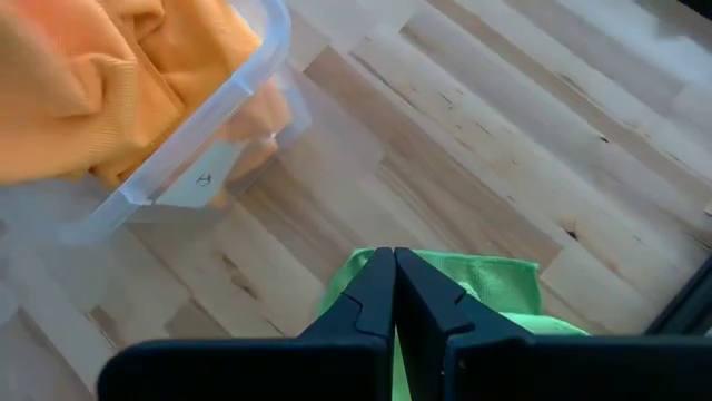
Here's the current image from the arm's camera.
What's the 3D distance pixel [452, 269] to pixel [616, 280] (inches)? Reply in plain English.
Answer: Straight-line distance, pixel [452, 269] to pixel [616, 280]: 5.3 inches.
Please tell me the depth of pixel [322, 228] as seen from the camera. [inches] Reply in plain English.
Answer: From the lens, pixel [322, 228] is about 13.0 inches away.
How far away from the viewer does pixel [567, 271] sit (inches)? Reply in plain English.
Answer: Pixel [567, 271] lies at roughly 11.9 inches from the camera.
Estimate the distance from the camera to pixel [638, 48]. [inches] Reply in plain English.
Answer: As far as I can tell, pixel [638, 48] is 12.7 inches from the camera.
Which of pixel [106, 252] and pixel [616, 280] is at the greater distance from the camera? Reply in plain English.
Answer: Between pixel [106, 252] and pixel [616, 280], the more distant from the lens is pixel [106, 252].
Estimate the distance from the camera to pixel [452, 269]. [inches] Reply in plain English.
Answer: The depth of pixel [452, 269] is 12.2 inches.
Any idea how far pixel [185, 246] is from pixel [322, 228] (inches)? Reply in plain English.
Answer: The estimated distance from pixel [322, 228] to pixel [185, 246] is 5.2 inches.
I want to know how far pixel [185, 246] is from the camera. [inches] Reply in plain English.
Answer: As far as I can tell, pixel [185, 246] is 13.4 inches from the camera.
